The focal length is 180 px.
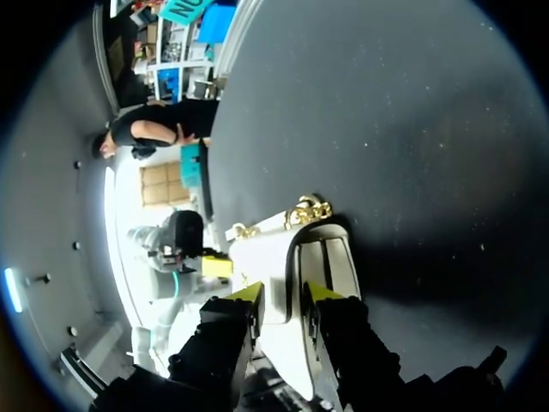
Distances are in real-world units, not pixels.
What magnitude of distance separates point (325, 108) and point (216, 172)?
532 millimetres

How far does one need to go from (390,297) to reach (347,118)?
0.12m

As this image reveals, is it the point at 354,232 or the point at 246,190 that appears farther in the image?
the point at 246,190

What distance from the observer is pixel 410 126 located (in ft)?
0.22

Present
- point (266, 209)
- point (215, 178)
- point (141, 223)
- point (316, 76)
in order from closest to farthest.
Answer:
point (316, 76) → point (266, 209) → point (215, 178) → point (141, 223)

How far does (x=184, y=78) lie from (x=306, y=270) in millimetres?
3440

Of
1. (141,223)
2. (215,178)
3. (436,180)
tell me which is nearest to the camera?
(436,180)

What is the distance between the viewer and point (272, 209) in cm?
22.2

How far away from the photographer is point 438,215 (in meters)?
0.06

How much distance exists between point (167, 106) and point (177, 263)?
105.1 cm

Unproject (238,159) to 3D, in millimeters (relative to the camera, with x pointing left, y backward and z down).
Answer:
(84, -322, -101)

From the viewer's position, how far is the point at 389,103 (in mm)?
73

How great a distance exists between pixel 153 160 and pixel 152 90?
1.40 meters

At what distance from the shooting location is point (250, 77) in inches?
9.16

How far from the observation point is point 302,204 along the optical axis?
14.7 centimetres

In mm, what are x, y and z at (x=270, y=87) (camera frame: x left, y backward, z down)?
(16, -181, -152)

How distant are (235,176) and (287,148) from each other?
21.3cm

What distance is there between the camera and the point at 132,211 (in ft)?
7.93

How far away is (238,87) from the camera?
11.45 inches

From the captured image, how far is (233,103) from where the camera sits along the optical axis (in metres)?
0.32

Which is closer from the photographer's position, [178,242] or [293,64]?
[293,64]

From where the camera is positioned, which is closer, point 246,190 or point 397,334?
point 397,334

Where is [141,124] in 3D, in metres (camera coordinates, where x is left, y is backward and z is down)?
(0.753, -0.653, -0.467)
